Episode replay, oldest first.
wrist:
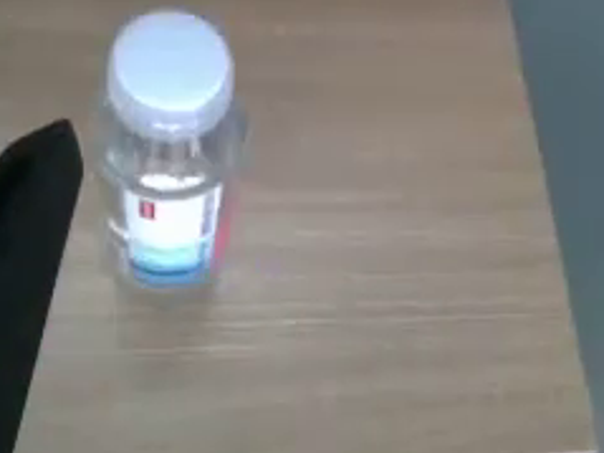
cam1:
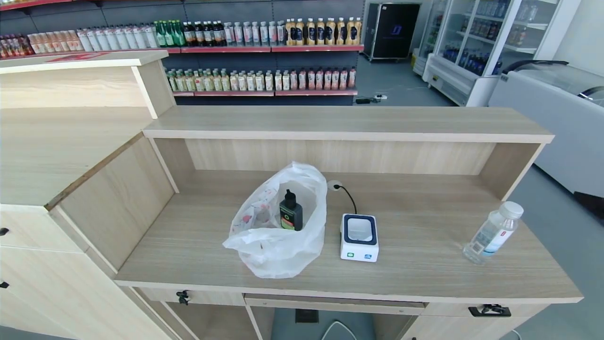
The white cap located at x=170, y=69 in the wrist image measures 1.7 in across.
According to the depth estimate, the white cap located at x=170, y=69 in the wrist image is 11.5 in from the camera.
